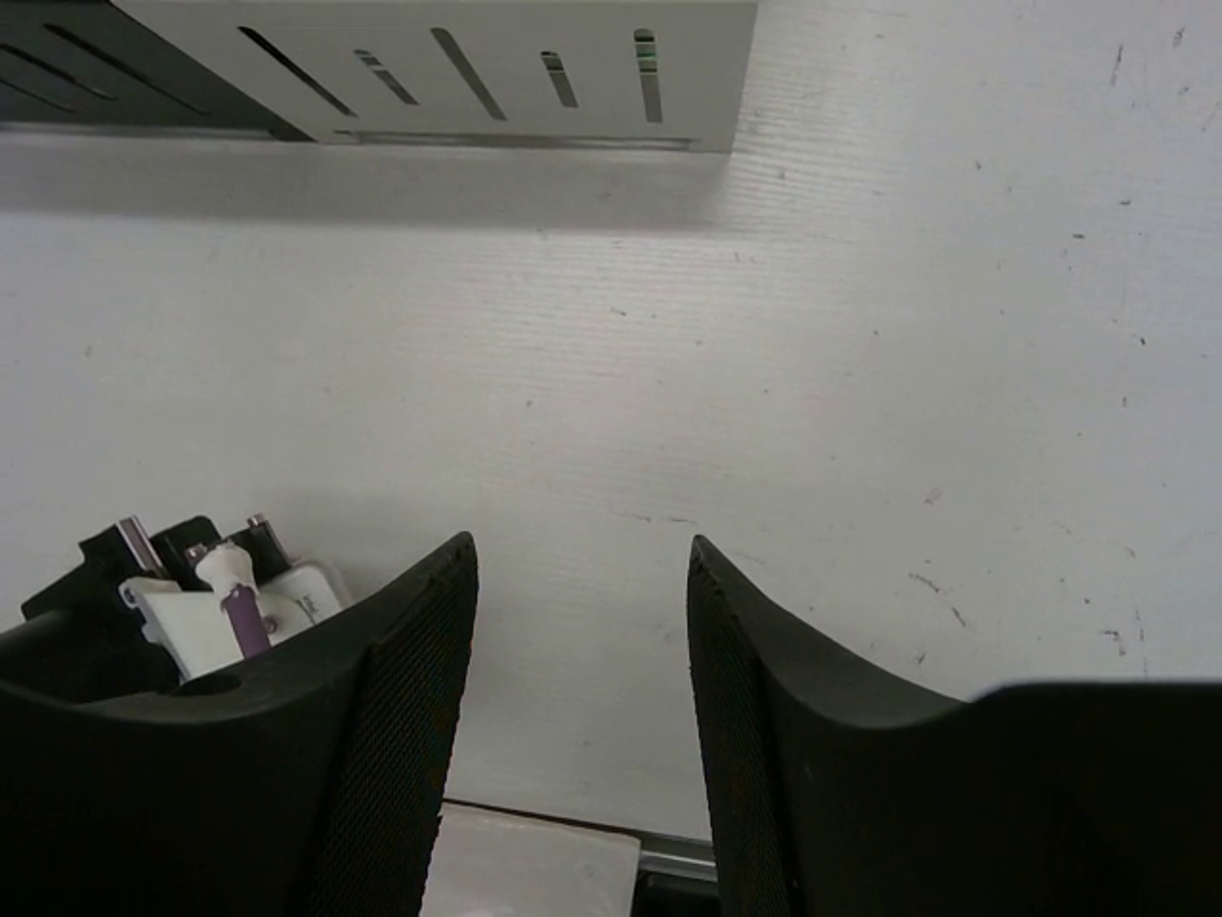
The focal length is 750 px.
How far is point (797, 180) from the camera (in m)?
0.32
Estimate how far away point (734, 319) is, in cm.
33.3
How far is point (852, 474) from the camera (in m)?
0.34
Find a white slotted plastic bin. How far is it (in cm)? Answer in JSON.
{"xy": [455, 71], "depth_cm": 25.4}
